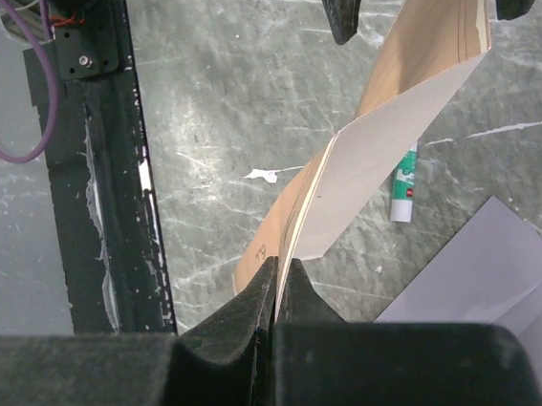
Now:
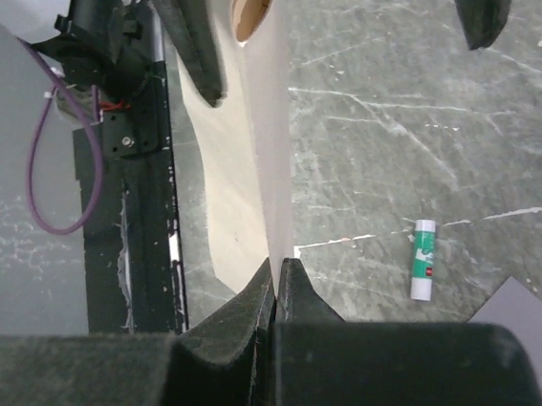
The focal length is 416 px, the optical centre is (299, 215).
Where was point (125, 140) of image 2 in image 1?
[82, 60]
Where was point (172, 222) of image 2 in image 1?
[141, 148]
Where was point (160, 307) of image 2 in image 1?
[134, 237]
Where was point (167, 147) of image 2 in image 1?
[130, 67]
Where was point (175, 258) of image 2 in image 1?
[146, 187]
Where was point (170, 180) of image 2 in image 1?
[136, 103]
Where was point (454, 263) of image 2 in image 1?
[436, 183]
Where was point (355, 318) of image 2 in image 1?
[334, 242]
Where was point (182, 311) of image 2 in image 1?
[157, 241]
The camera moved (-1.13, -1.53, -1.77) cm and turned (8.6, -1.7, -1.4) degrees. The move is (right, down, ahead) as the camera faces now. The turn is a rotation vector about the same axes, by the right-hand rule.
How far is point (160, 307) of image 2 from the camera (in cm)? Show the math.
Same point in image 1: (134, 237)
Lens distortion: small
Corrected for the turn = (134, 237) rotated by (-8.6, 1.7, 1.4) degrees = (144, 296)
Parallax in x = 144 - 160 = -16 px
Pixels from centre = 144 - 299 = -155 px
Depth = (focal length × move right - pixels from centre × move ahead) / parallax = (416 × (-1.13) - (-155) × (-1.77)) / (-16) = (-470.08 - 274.35) / (-16) = -744.43 / (-16) = 46.5 cm
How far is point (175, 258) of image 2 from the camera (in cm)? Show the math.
Same point in image 1: (146, 187)
Lens distortion: small
Corrected for the turn = (146, 187) rotated by (-8.6, 1.7, 1.4) degrees = (160, 246)
Parallax in x = 160 - 175 = -15 px
Pixels from centre = 160 - 299 = -139 px
Depth = (focal length × move right - pixels from centre × move ahead) / parallax = (416 × (-1.13) - (-139) × (-1.77)) / (-15) = (-470.08 - 246.03) / (-15) = -716.11 / (-15) = 47.7 cm
